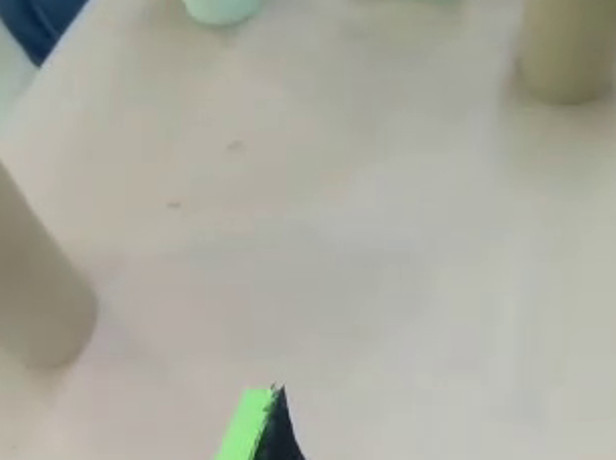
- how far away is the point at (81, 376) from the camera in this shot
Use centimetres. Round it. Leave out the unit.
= 44
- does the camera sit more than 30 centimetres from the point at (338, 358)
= Yes.
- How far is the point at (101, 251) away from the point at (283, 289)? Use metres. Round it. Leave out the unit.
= 0.13
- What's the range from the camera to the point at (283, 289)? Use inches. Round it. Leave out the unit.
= 18
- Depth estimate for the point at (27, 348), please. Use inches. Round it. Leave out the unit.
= 16
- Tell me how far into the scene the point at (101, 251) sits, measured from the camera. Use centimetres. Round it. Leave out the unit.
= 48
